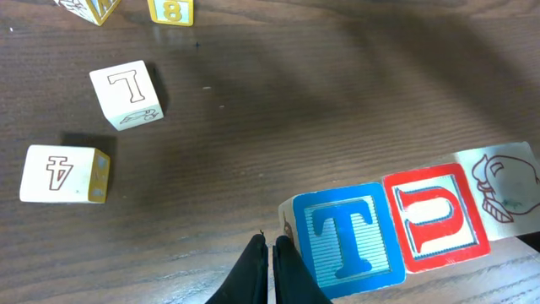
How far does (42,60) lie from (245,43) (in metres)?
0.137

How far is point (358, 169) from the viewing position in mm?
223

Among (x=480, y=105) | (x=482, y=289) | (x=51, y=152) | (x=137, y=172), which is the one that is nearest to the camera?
(x=51, y=152)

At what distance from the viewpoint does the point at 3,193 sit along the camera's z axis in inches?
6.16

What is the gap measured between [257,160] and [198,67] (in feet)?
0.268

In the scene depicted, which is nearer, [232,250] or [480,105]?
[232,250]

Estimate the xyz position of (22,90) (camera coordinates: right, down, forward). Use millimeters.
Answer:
(-155, -38, 169)

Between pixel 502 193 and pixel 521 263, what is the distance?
238mm

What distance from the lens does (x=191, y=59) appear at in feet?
0.665

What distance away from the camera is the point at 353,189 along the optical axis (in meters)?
0.083

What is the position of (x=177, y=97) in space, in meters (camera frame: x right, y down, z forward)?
(-0.067, -0.039, 0.195)

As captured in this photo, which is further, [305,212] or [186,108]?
[186,108]

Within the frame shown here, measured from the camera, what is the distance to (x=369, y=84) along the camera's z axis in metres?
0.243

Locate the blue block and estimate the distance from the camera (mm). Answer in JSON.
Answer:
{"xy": [350, 241], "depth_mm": 79}

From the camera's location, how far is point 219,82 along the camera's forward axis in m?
0.205

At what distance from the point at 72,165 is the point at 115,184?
3.4 centimetres

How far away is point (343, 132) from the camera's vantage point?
8.91 inches

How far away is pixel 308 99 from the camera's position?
0.732 feet
